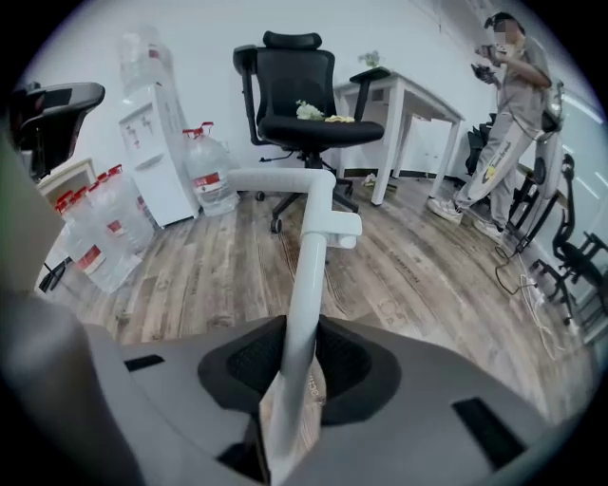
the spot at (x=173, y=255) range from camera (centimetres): 56.1
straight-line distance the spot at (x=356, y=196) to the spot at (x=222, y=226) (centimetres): 88.1
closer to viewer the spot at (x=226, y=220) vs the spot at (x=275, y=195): spot at (x=226, y=220)
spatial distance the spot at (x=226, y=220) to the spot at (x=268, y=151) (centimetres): 60.6
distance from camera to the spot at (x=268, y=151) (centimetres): 92.7
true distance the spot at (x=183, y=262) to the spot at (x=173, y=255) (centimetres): 11.2
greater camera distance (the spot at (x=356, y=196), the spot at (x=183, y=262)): spot at (x=356, y=196)
